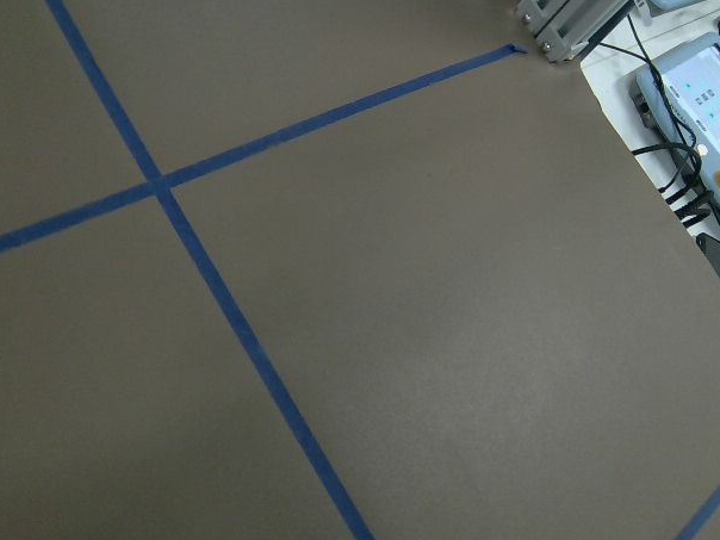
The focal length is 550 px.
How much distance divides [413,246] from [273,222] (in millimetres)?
103

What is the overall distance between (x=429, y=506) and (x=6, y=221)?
302 millimetres

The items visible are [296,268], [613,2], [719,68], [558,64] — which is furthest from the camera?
[719,68]

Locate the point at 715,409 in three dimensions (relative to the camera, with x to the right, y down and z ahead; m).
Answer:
(0.291, 0.114, 0.451)

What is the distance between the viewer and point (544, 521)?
36.7 centimetres

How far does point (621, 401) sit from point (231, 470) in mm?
293

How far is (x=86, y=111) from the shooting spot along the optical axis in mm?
349

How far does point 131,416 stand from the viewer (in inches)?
11.91

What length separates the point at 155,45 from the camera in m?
0.382

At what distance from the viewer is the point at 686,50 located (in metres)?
0.741

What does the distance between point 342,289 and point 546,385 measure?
16.6cm

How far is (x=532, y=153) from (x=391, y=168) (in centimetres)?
13.8

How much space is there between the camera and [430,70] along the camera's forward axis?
1.519ft

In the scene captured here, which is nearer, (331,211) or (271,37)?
(331,211)

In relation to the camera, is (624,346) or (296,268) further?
(624,346)

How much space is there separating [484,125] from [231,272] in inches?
9.88

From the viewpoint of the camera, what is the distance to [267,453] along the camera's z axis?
1.053ft

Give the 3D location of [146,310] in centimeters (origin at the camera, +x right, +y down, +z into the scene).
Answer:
(-12.5, 2.4, 32.3)

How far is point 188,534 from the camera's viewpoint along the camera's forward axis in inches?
11.57

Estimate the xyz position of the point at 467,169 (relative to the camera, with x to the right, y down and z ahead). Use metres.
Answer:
(0.087, -0.080, 0.442)

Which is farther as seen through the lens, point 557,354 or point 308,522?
point 557,354

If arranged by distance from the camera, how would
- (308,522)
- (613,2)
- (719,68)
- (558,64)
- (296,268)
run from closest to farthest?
(308,522) → (296,268) → (613,2) → (558,64) → (719,68)

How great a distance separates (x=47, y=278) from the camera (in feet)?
1.018
